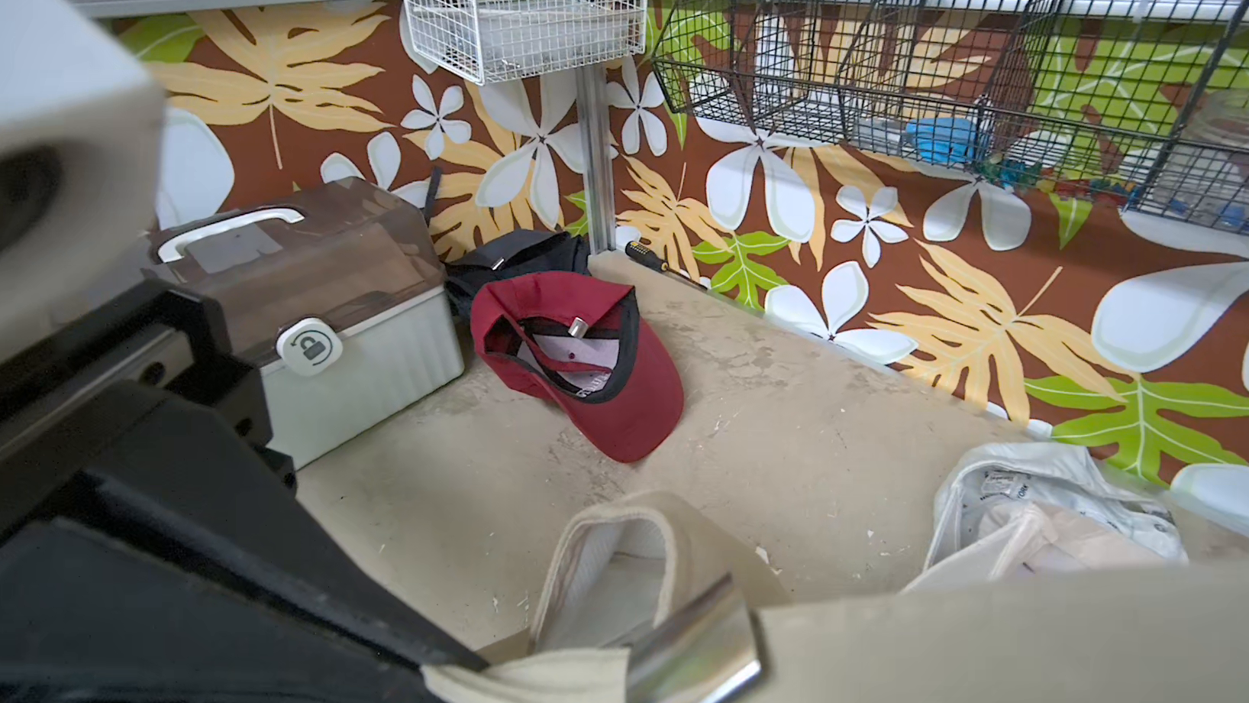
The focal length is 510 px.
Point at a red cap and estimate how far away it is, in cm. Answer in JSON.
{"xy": [566, 341], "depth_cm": 64.3}
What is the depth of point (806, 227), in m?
0.706
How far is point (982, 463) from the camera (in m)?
0.434
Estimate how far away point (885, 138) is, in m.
0.451
